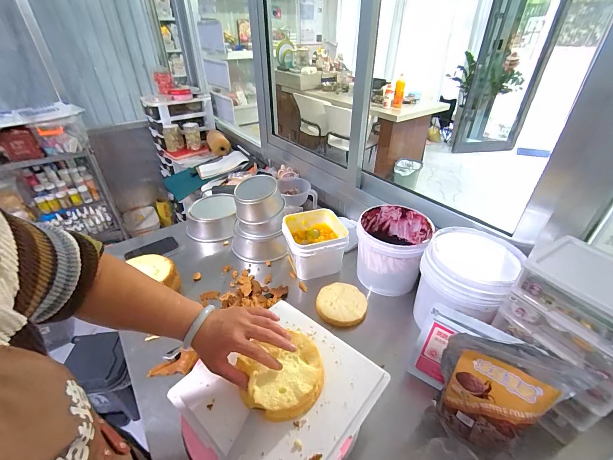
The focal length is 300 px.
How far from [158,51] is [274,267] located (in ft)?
7.491

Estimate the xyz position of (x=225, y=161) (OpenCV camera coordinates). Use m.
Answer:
(-0.419, -0.352, 1.532)

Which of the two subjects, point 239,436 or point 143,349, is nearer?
point 239,436

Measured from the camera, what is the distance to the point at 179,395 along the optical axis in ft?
1.582

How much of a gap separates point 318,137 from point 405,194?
6.773 feet

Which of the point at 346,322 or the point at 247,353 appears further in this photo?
the point at 346,322

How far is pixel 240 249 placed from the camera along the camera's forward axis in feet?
3.371

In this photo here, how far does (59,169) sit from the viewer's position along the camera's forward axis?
1.601m

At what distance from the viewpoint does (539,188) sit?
0.773 m

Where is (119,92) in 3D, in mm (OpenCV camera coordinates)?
(-1449, -1062, 2303)

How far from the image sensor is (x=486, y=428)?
1.580 feet

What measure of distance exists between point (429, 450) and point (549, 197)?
0.644m

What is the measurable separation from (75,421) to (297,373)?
11.79 inches

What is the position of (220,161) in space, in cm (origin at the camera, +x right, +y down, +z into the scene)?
(-44.5, -35.7, 154.7)

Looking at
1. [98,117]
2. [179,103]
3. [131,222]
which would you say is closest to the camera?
[179,103]

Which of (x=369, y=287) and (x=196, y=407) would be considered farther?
(x=369, y=287)

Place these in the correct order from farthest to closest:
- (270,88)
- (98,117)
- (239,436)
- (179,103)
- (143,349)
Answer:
(98,117) > (179,103) > (270,88) > (143,349) > (239,436)

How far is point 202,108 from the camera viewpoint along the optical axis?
5.561 ft

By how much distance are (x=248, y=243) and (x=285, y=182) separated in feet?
1.078

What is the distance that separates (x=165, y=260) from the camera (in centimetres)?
86.1

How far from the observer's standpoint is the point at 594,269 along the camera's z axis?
496mm

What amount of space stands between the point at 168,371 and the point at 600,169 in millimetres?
1019

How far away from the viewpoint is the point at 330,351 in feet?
1.764
